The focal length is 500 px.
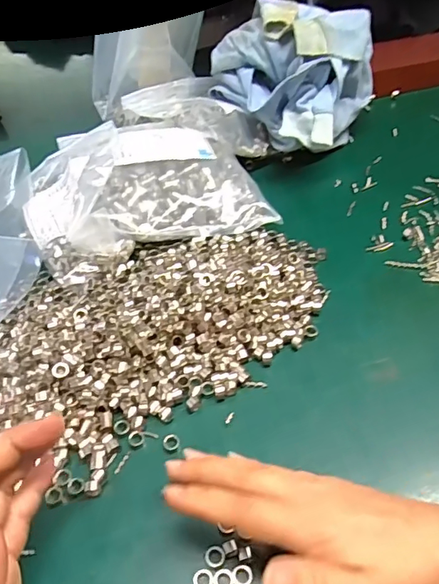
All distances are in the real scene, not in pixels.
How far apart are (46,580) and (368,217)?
1.304 feet

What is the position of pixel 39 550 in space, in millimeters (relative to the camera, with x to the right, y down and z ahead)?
(-103, 147, 282)

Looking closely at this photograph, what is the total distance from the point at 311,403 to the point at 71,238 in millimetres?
233

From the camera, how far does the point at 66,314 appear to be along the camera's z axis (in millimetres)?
390

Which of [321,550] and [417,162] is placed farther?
[417,162]

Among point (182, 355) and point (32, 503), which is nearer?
point (32, 503)

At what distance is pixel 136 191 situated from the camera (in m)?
0.462

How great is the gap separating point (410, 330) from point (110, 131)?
0.315m

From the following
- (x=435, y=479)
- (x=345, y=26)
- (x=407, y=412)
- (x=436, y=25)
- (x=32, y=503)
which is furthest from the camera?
(x=436, y=25)

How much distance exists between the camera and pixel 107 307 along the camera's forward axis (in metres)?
0.391

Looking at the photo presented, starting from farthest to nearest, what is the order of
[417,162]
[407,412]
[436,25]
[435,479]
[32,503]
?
[436,25] > [417,162] > [407,412] > [435,479] > [32,503]

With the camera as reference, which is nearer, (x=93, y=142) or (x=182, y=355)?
(x=182, y=355)

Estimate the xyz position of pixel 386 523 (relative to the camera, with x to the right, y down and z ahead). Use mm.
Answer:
(78, 108, 230)

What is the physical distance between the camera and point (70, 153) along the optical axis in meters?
0.461

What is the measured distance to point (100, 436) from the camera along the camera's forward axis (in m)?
0.322

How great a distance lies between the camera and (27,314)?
0.395m

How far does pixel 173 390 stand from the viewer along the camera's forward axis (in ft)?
1.133

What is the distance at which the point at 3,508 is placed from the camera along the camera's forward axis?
0.235 meters

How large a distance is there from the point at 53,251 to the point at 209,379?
190mm

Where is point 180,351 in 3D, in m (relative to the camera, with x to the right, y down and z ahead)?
(-0.028, 0.043, 0.359)

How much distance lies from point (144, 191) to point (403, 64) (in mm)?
420

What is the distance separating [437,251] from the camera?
0.443 metres

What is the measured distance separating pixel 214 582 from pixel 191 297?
19.3 centimetres
